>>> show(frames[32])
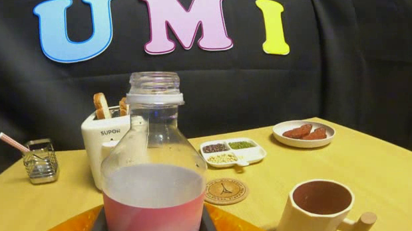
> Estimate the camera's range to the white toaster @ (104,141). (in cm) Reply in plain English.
34.0 centimeters from the camera.
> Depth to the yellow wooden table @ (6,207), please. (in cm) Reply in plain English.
Maybe 23.6 centimeters.
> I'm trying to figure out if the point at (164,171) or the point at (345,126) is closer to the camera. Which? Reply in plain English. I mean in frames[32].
I'd say the point at (164,171).
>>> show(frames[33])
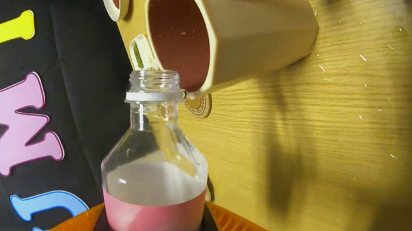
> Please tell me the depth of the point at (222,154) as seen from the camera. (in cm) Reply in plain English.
Depth: 33.7 centimeters.
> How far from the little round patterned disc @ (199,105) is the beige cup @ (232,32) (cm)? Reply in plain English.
That's roughly 24.3 centimeters.
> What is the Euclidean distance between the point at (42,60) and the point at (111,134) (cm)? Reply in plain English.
Somewhere around 38.6 centimeters.
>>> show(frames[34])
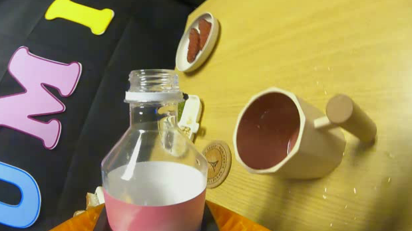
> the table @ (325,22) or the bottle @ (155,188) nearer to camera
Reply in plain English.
The bottle, it seems.
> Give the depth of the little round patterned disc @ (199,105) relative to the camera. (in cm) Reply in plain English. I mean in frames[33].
Looks like 34.5 centimeters.
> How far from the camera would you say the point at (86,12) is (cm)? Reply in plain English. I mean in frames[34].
That's 70.5 centimeters.
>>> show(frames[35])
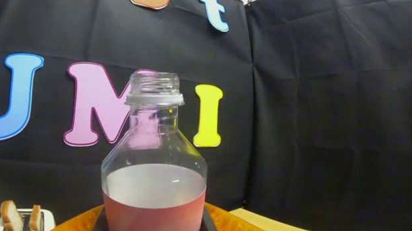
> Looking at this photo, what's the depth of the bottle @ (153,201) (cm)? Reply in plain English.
Close to 9.5 centimeters.
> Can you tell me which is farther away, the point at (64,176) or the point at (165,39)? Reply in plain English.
It's the point at (165,39).
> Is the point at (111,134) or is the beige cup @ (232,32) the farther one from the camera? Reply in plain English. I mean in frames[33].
The point at (111,134) lies farther out.
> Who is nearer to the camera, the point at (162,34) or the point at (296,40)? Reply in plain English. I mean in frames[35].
That would be the point at (162,34).
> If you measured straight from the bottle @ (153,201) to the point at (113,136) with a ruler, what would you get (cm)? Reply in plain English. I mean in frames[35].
It comes to 59.4 centimeters.
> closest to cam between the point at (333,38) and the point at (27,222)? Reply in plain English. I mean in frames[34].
It looks like the point at (333,38) is nearer.
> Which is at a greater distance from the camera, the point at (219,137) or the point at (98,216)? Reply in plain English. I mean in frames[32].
The farther one is the point at (219,137).
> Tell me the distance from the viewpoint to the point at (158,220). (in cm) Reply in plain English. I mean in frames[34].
9.5 centimeters, roughly.
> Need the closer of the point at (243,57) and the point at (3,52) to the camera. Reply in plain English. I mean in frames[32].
The point at (3,52) is nearer.
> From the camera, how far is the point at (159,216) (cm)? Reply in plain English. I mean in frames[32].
Close to 9.5 centimeters.
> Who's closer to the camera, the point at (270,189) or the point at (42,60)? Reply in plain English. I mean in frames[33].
The point at (270,189).
